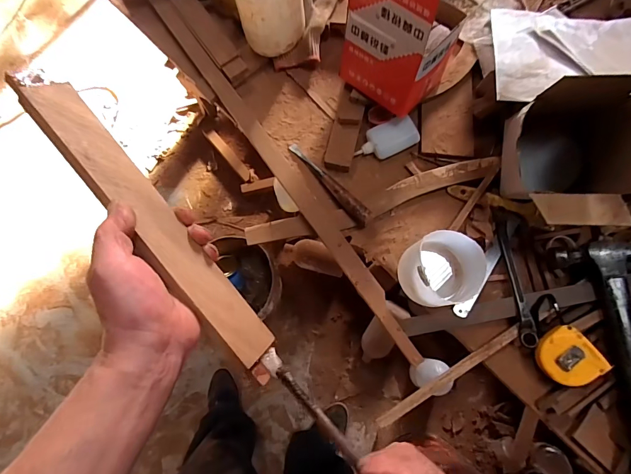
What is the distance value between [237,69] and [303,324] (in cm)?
84.8

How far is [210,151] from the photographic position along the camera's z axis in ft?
4.29

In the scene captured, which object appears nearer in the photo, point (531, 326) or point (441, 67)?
point (531, 326)

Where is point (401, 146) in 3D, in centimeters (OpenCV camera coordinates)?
(13.1, -13.8, 56.0)

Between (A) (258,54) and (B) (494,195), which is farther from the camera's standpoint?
(A) (258,54)

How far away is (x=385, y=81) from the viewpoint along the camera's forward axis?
510 mm

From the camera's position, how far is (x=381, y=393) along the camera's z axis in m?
1.15

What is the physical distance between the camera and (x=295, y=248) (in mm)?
1193

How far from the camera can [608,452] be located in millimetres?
465

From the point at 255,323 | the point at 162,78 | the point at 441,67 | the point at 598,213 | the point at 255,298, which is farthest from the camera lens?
the point at 162,78

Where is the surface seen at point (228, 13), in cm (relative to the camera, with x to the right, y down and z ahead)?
(-14.6, -37.6, 61.7)

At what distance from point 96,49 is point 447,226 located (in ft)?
5.17

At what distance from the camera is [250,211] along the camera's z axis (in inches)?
50.55

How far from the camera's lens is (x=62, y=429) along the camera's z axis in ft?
0.77

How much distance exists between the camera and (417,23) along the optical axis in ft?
1.35

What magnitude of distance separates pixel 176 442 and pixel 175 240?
1.11 m

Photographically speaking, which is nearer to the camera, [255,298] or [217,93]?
[217,93]

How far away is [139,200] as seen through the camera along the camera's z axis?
0.30 m

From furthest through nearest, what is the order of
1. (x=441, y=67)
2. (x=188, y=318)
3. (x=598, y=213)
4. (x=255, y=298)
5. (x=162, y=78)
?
(x=162, y=78) > (x=255, y=298) > (x=441, y=67) > (x=598, y=213) > (x=188, y=318)

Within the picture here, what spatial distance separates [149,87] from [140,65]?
0.10m

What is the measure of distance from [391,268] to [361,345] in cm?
67.3

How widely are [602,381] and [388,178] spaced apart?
39.1cm

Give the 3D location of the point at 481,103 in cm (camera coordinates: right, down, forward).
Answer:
(25.9, -20.8, 57.2)
